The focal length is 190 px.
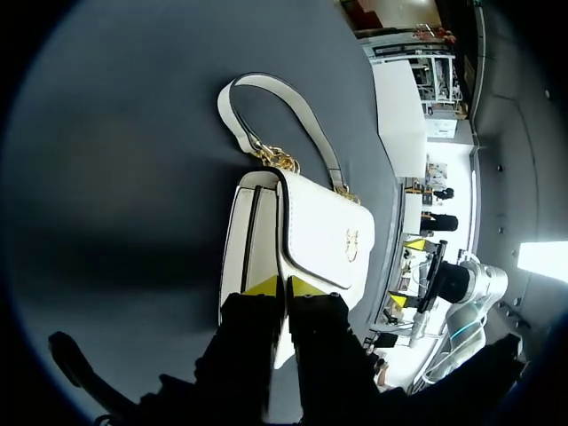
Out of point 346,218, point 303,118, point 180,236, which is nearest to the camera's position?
point 180,236

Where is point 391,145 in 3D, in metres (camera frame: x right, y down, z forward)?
(0.334, -0.203, 0.486)

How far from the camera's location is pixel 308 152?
0.212m

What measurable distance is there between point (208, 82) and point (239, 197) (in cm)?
9.5

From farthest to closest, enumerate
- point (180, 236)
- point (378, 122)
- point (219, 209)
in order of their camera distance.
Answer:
point (378, 122)
point (219, 209)
point (180, 236)

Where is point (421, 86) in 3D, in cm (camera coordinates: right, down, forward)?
(284.0, -258.5, 242.0)

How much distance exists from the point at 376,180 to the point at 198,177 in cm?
47.2

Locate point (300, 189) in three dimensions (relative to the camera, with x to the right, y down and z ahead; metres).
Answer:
(0.011, -0.015, 0.125)

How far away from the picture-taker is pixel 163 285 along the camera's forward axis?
0.335ft

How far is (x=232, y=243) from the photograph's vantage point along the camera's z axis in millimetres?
135

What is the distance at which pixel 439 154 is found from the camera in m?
4.033

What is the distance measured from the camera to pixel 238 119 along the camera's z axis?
121 mm

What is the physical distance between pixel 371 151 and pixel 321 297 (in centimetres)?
43.4

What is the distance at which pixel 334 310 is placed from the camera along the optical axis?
76mm

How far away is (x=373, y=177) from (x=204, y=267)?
0.442m

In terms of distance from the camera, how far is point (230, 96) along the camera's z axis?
11.2cm

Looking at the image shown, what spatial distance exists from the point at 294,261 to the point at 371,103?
536mm

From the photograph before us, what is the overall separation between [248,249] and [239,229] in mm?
17

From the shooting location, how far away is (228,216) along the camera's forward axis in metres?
0.140

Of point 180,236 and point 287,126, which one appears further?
point 287,126

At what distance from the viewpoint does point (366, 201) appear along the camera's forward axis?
40.0 cm

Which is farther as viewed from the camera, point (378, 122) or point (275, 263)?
point (378, 122)

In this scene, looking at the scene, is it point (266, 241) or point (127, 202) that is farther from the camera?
point (266, 241)
